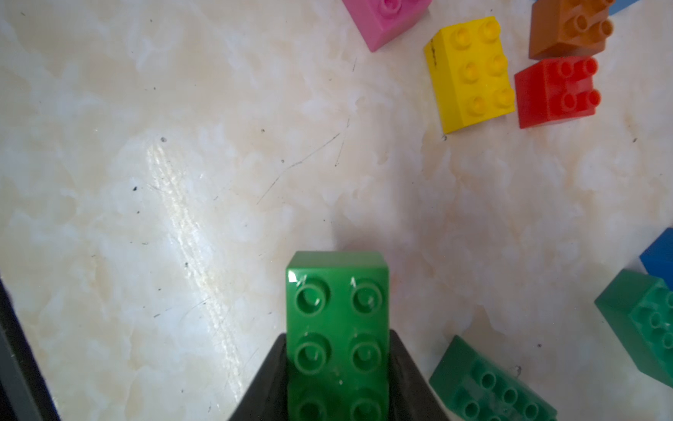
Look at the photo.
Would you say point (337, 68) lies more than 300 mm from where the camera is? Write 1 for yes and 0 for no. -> 0
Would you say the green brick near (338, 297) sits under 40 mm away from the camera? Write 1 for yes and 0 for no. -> 0
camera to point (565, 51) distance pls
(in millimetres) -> 145
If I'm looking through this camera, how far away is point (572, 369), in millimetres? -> 171
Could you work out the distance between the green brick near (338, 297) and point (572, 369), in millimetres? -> 198
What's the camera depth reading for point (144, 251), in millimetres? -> 128
